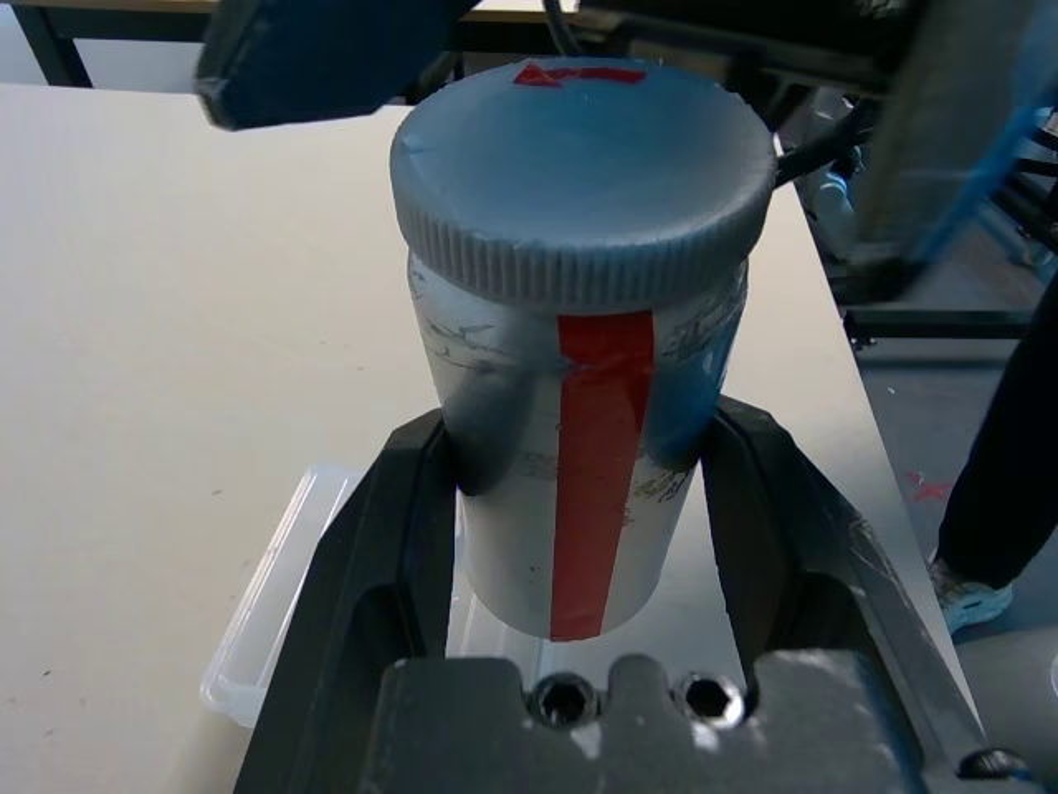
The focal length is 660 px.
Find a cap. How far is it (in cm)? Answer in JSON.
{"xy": [571, 186], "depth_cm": 7.4}
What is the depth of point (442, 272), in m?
0.076
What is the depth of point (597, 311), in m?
0.072
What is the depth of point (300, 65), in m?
0.095
